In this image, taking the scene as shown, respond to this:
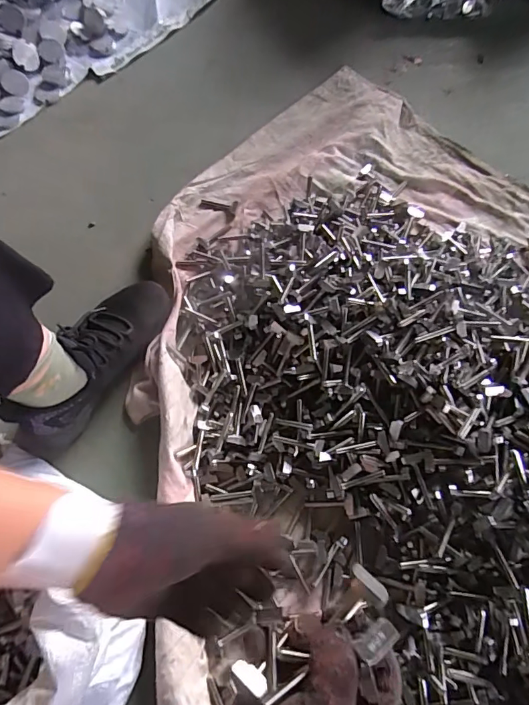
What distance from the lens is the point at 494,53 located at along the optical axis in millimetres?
847

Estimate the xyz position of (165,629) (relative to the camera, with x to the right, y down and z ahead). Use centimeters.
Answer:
(-10.2, 28.8, 49.1)

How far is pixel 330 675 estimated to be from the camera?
0.271m

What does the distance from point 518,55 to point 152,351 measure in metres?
0.887

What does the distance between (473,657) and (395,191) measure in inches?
24.67

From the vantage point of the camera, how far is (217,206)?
71.3cm

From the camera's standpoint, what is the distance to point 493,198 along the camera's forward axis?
0.720m

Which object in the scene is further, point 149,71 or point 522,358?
point 149,71

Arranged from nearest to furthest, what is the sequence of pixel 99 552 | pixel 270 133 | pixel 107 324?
1. pixel 99 552
2. pixel 107 324
3. pixel 270 133

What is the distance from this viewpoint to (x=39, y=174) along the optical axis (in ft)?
2.434

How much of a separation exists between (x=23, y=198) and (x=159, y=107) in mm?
298

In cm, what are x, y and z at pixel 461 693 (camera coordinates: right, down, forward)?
(20.4, 35.0, 47.1)

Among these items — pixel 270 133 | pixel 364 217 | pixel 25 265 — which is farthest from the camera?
pixel 270 133

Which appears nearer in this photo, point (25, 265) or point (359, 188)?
point (25, 265)

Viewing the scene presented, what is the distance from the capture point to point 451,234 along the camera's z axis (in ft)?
2.220

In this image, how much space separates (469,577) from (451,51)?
0.901 metres

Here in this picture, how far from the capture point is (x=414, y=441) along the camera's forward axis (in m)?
0.523

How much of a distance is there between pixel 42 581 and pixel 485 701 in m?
0.466

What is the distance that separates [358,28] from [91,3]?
0.516 metres

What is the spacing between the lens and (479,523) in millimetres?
493

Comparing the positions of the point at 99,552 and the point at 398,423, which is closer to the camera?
the point at 99,552

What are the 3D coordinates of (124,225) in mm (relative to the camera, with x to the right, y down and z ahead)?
(-217, -200, 716)

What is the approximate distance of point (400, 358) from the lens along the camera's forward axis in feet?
1.722
